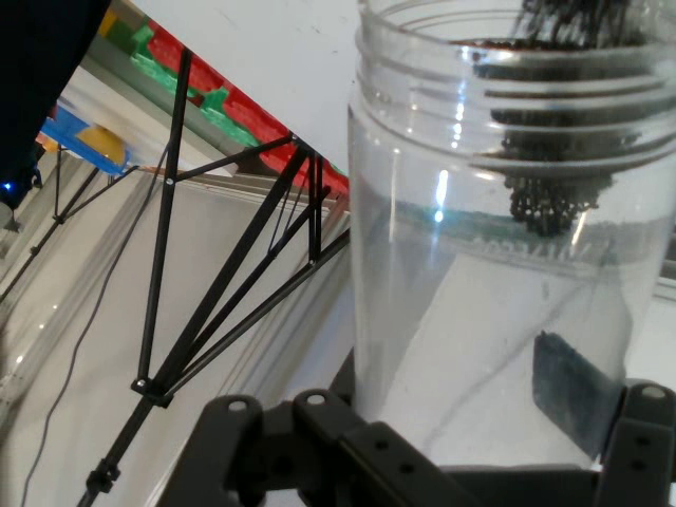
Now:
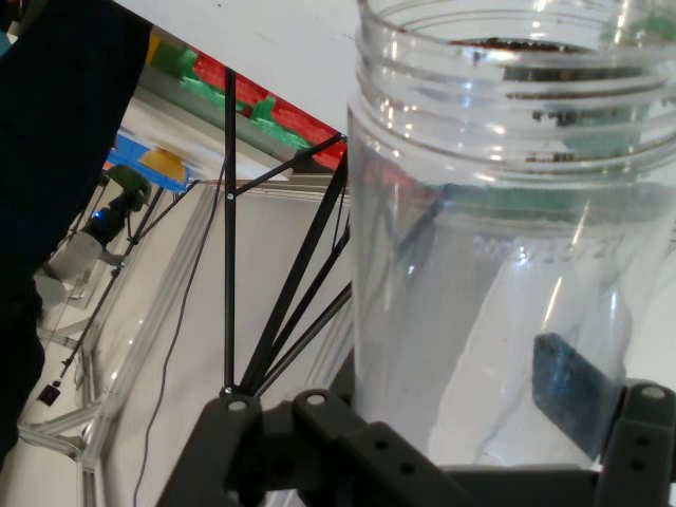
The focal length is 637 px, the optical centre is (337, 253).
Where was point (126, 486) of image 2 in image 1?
[17, 475]
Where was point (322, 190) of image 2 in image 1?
[263, 192]
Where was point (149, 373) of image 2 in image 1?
[57, 360]
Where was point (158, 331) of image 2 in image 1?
[73, 317]
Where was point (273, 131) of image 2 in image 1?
[222, 124]
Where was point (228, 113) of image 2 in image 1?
[179, 98]
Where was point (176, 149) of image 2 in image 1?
[118, 129]
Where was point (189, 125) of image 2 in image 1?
[135, 105]
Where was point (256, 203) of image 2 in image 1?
[194, 198]
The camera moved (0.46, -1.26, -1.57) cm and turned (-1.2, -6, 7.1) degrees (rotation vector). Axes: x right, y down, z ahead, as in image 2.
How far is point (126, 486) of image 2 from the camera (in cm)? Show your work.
Match in image 1: (17, 475)
Lens distortion: small
Corrected for the turn = (17, 475) rotated by (1.2, 6, -7.1) degrees = (125, 483)
Disparity in y = 483 - 486 = -3 px, too small to triangulate
Depth by eye ≈ 222.2 cm
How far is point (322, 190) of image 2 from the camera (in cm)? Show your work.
Match in image 1: (263, 192)
Lens distortion: small
Corrected for the turn = (263, 192) rotated by (1.2, 6, -7.1) degrees = (322, 184)
Disparity in y = 184 - 190 = -6 px, too small to triangulate
Depth by eye ≈ 177.1 cm
